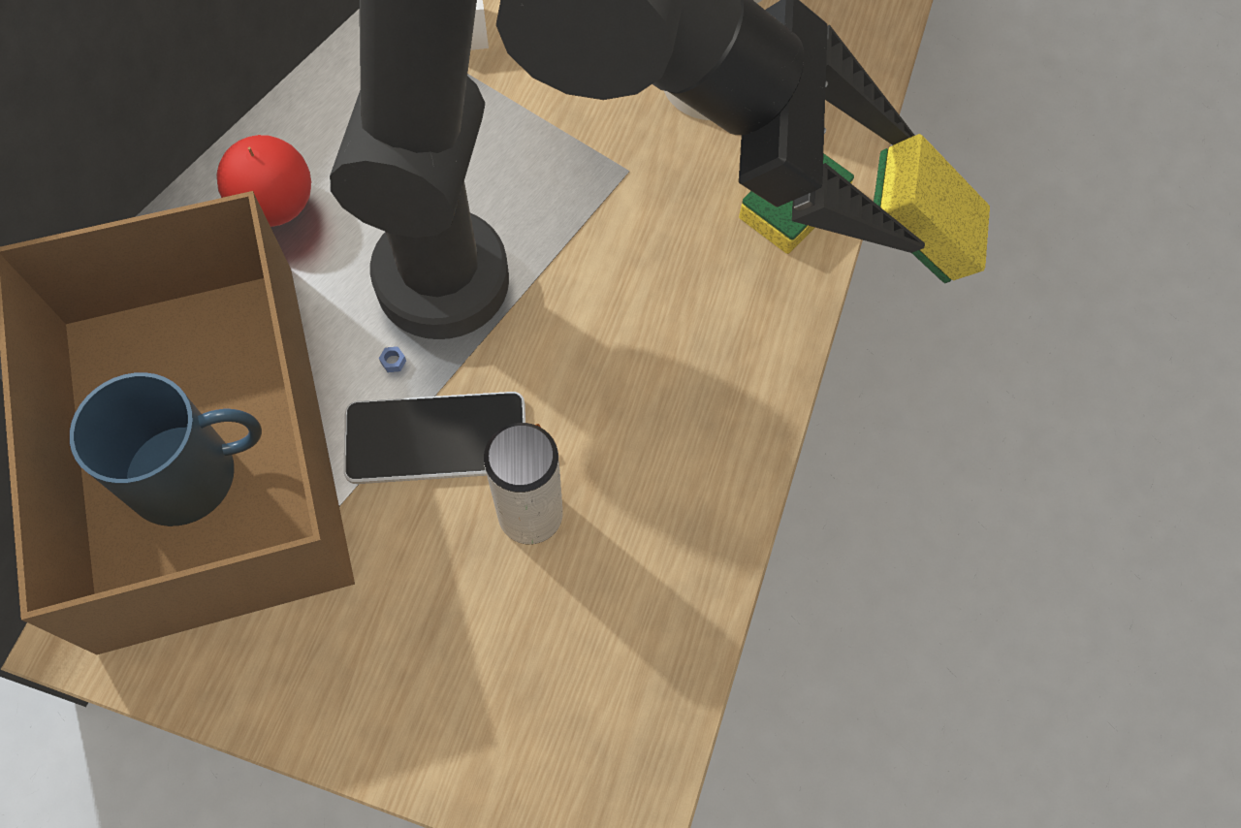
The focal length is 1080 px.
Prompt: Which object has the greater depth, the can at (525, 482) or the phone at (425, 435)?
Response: The phone.

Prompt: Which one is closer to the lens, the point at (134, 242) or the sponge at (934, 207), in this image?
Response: The sponge at (934, 207).

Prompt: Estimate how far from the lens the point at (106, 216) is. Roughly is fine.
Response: 1.33 meters.

